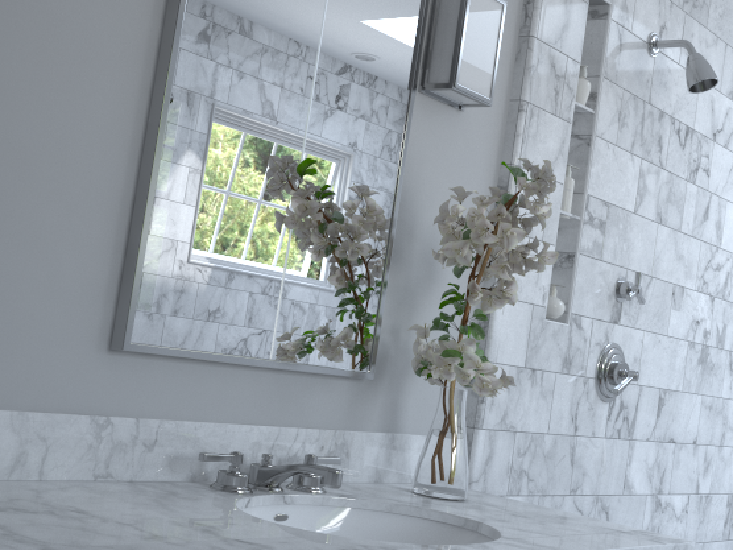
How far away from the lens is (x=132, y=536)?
1538 mm

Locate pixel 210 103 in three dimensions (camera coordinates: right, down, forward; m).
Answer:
(-0.28, -0.31, 2.09)

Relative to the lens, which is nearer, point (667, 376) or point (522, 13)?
point (522, 13)

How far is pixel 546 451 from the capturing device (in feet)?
18.0

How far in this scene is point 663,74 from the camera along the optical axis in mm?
6618

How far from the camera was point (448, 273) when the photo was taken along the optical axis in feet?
9.02

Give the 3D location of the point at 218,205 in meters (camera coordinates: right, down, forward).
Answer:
(-0.27, -0.13, 2.13)

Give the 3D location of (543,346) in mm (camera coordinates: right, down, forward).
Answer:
(867, 348, 5736)

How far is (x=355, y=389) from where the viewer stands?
251 centimetres

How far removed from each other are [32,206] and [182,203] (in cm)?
29

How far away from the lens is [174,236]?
2.05m

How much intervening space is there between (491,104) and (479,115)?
0.41ft

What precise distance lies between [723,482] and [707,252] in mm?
1214

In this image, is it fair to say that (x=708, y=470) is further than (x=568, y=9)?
No

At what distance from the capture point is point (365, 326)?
2482 millimetres

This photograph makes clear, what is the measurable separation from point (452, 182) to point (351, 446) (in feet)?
2.20

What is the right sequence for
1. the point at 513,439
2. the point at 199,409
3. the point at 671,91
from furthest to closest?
the point at 671,91, the point at 513,439, the point at 199,409

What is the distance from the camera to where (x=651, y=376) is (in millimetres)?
5784

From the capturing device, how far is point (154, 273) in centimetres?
202

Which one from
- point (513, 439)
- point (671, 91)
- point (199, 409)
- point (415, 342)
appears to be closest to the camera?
point (199, 409)

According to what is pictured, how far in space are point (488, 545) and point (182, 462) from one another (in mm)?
575

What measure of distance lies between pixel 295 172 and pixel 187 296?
0.36 metres

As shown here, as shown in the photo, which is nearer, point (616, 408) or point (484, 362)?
point (484, 362)
